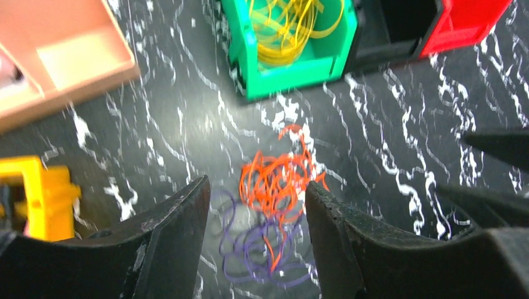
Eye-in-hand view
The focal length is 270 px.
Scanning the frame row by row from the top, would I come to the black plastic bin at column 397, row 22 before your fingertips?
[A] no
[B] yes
[B]
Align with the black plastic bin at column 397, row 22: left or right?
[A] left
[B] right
[B]
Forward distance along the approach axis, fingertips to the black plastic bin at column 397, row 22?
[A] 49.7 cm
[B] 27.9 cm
[B]
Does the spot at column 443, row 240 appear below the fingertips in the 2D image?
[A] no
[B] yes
[B]
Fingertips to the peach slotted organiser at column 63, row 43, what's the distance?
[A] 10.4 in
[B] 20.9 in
[A]
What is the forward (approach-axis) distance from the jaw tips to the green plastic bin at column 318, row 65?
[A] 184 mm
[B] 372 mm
[A]
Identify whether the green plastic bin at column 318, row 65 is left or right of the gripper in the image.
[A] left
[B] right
[B]
